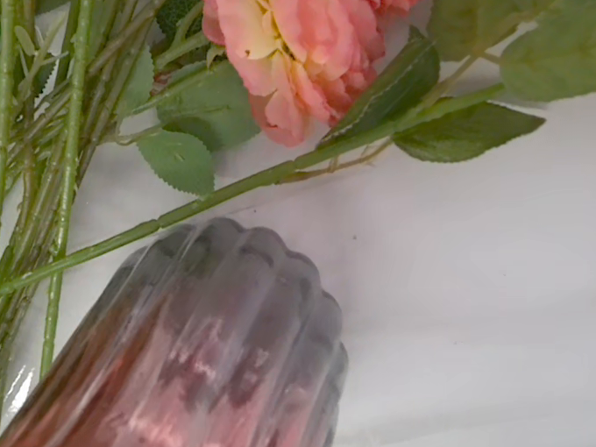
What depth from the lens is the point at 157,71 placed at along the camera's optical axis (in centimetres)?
22.3

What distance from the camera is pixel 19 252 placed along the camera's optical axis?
0.232m

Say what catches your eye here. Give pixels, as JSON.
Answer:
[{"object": "vase", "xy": [195, 356]}]

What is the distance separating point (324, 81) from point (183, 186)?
8.0 centimetres

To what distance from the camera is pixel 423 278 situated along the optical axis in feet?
0.847

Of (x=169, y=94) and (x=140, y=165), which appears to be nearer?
(x=169, y=94)

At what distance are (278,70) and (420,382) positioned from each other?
14.0 cm

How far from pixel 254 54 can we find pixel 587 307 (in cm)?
16.4

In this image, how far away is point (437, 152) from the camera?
8.30 inches

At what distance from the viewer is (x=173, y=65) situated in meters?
0.227

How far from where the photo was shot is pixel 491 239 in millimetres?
256

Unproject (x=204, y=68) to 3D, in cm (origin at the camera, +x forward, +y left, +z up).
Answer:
(22.2, 3.8, 5.6)

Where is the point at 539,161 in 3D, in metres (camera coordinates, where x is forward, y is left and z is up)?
(0.252, -0.092, 0.023)

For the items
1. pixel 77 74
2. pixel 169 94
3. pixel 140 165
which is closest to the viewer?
pixel 77 74

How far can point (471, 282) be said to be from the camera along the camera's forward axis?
0.258 m

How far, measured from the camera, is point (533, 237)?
10.04 inches

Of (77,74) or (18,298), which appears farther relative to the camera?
(18,298)
